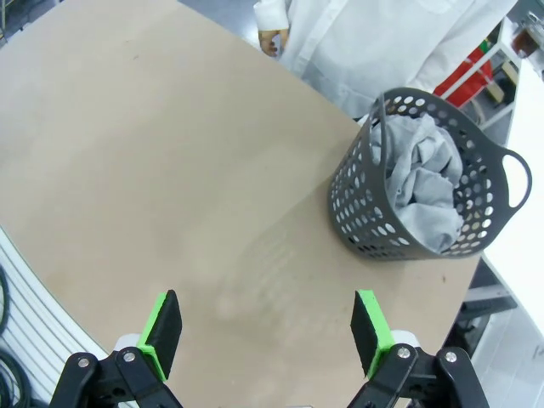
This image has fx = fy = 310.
Which one is less deep in the scene, the surface at (410, 107) or the surface at (236, 87)? Tell me briefly.
The nearer one is the surface at (410, 107).
From this vantage point, how far off is the surface at (208, 104)? Tell me briefly.
That's 53.2cm.
distance from camera to the surface at (178, 379)? Tell me briefly.
The camera is 40.3cm from the surface at (178, 379).
Estimate depth: the surface at (112, 28). Tell me briefly.
53.9cm or so.
Distance between the surface at (112, 28) and the surface at (92, 223) please
Tell me briefly.
Around 44.8cm, point to point.
